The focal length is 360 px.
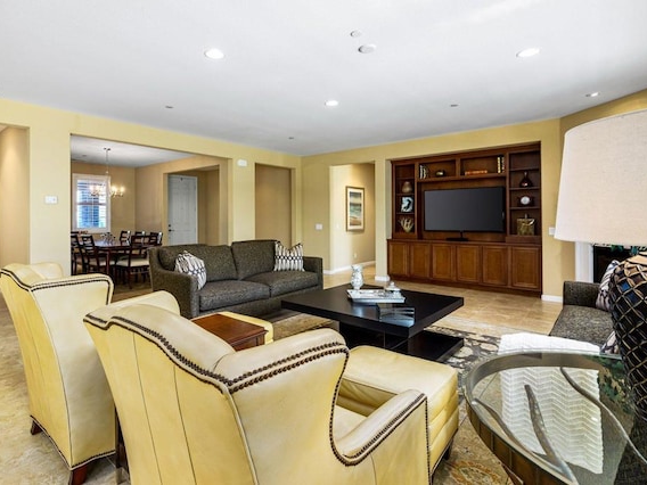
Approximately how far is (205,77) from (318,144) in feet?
11.1

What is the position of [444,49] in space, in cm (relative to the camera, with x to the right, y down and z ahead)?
(103, -163, 308)

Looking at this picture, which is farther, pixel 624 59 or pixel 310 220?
pixel 310 220

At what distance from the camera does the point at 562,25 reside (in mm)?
2709

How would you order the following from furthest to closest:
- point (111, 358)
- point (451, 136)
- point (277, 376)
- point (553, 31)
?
point (451, 136), point (553, 31), point (111, 358), point (277, 376)

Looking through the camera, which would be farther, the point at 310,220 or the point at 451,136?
the point at 310,220

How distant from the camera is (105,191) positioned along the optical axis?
9437mm

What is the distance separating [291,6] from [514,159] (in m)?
4.88

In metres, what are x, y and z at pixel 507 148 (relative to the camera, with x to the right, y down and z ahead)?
(2.96, -1.51, 5.84)

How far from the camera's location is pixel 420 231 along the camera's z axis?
700 cm

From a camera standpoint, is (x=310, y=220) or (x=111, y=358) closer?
(x=111, y=358)

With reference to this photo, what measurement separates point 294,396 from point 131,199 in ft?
35.4

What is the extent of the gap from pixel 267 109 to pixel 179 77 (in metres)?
1.29

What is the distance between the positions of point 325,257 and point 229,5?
5863 millimetres

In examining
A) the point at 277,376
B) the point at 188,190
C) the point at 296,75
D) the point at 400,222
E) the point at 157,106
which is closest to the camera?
the point at 277,376

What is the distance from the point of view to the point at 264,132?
5949mm

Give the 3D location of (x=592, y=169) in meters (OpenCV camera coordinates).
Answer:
(0.62, -0.17, 0.84)

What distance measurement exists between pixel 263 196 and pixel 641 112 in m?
8.29

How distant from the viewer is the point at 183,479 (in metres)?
0.82

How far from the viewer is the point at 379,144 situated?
691 cm

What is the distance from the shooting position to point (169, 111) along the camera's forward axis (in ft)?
15.6

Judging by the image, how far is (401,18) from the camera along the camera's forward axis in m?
2.62

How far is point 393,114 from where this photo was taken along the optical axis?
16.3ft
